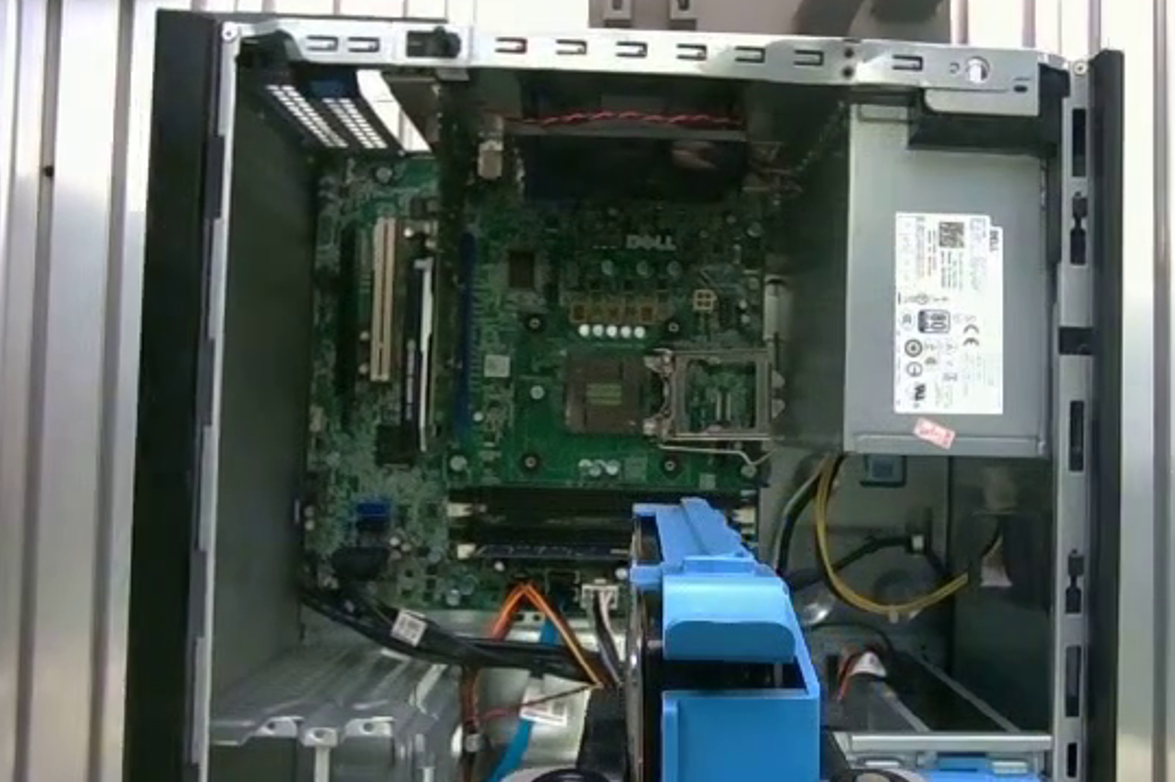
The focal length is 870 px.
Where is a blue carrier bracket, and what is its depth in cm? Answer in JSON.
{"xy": [737, 746], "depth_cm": 11.2}
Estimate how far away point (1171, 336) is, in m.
0.498
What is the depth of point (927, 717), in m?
0.364
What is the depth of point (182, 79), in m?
0.309
